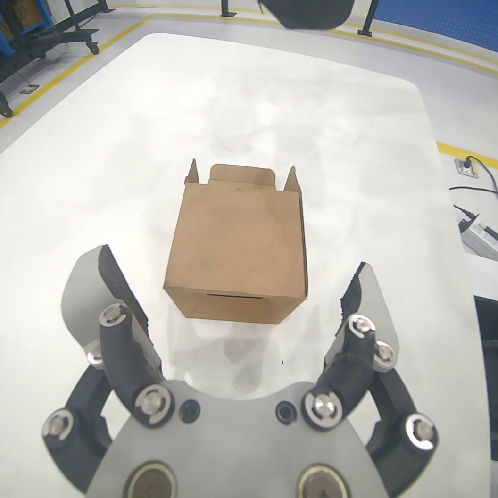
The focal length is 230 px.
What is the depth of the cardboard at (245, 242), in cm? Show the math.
Physical span ≈ 8.2 cm
Edge pixels: (173, 237), (305, 247)
Apparent span = sqrt((305 - 173)^2 + (247 - 237)^2) = 132 px
Depth = focal length * physical span / apparent span = 230 * 8.2 / 132 = 14.3 cm
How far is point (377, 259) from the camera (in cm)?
23.2
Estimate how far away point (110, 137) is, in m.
0.303
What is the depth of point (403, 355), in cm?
18.7
